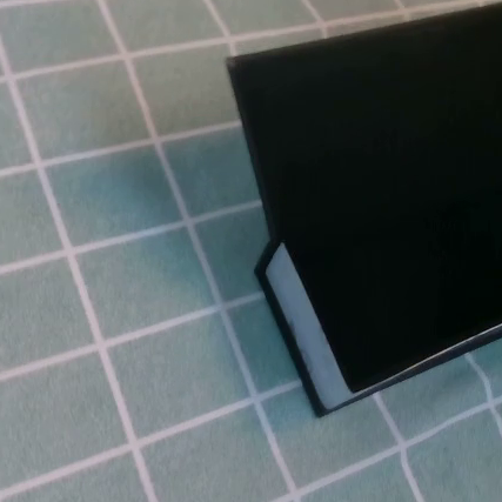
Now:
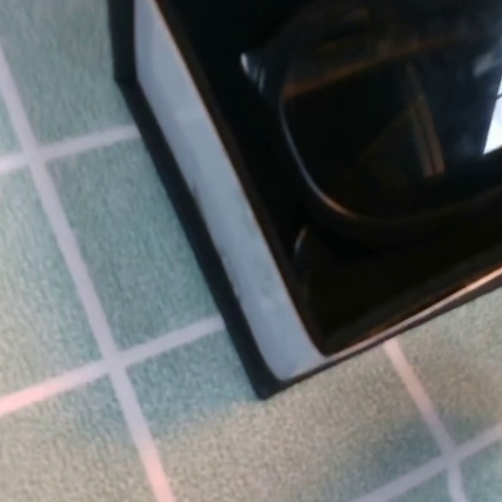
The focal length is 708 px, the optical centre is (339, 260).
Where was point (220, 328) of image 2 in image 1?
[300, 385]
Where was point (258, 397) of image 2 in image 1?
[316, 417]
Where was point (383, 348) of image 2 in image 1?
[373, 396]
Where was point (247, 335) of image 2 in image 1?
[312, 388]
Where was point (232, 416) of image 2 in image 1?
[305, 425]
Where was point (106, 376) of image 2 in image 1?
[252, 404]
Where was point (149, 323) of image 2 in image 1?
[270, 382]
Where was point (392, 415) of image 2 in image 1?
[376, 427]
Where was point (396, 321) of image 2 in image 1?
[378, 380]
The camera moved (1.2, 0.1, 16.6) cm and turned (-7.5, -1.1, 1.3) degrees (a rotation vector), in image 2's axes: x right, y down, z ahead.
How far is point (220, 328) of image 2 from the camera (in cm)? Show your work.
In image 1: (300, 385)
Lens distortion: small
Corrected for the turn = (300, 385) rotated by (7.5, 1.1, -1.3) degrees = (316, 292)
Shift in x = 316 - 220 = 96 px
Pixels from centre = 316 - 339 = -23 px
Depth = (focal length · move right - pixels from centre · move ahead) / shift = (708 · 1.2 - (-23) · 16.6) / 96 = (849.6 - (-381.8)) / 96 = 1231.4 / 96 = 12.8 cm
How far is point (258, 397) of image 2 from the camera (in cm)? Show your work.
In image 1: (316, 417)
Lens distortion: small
Corrected for the turn = (316, 417) rotated by (7.5, 1.1, -1.3) degrees = (332, 322)
Shift in y = 322 - 397 = -75 px
Pixels from centre = 322 - 260 = 62 px
Depth = (focal length · move down - pixels from centre · move ahead) / shift = (708 · 0.1 - 62 · 16.6) / (-75) = (70.8 - 1029.2) / (-75) = -958.4 / (-75) = 12.8 cm
